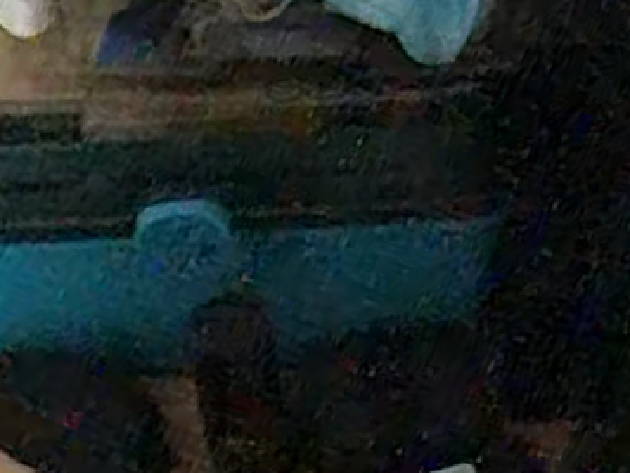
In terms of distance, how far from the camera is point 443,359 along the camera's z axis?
0.663m

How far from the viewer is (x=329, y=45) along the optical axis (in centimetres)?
59.3

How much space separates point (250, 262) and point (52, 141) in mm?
113

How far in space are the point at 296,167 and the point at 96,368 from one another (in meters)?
0.153

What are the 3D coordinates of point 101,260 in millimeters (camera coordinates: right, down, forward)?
(-108, 12, 676)

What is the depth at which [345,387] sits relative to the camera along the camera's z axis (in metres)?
0.675

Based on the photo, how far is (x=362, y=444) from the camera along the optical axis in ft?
2.229

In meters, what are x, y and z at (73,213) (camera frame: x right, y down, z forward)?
(-0.120, -0.011, 0.670)

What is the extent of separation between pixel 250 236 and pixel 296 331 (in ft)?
0.183

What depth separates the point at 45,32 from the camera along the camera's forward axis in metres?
0.630

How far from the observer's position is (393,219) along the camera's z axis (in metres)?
0.647

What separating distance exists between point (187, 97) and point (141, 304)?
0.117m

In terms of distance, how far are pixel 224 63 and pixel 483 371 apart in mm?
201

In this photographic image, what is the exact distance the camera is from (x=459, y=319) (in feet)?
2.148

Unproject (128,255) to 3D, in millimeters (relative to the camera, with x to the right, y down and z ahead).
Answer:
(-94, 10, 673)

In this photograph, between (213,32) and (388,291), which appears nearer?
(213,32)

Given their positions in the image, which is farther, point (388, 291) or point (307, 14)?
point (388, 291)

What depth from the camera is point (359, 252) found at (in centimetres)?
65.6

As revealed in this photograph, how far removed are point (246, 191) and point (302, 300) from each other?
63 mm

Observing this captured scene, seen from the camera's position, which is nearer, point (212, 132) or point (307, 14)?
point (307, 14)

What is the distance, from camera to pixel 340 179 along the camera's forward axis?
642 mm
